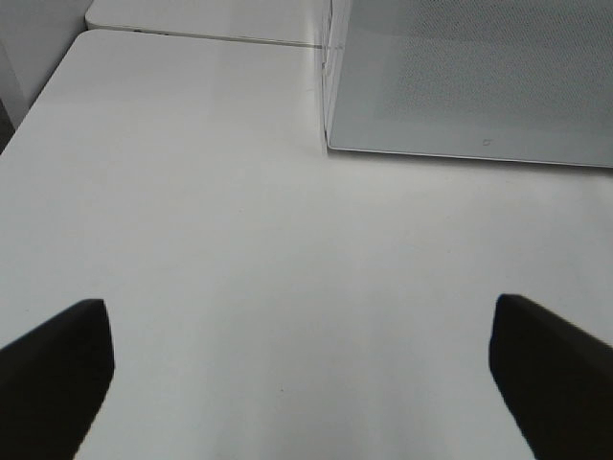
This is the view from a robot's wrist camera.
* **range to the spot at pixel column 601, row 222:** 47.2 centimetres
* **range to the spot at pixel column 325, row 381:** 35.3 centimetres
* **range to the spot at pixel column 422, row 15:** 39.2 centimetres
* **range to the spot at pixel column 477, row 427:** 33.8 centimetres
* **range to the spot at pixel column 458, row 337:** 38.1 centimetres
